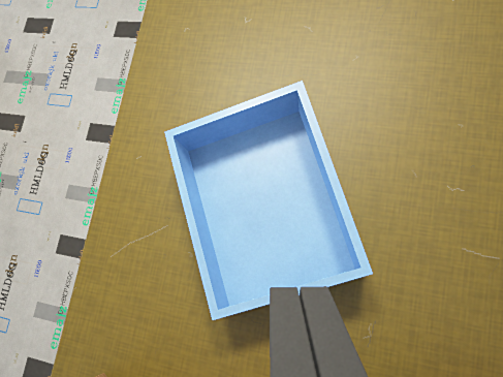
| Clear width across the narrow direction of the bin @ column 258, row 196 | 7.9cm |
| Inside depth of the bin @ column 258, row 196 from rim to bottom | 2.7cm |
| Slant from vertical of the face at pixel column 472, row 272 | 90° |
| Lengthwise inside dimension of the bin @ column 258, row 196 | 10.7cm |
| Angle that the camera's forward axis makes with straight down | 18° |
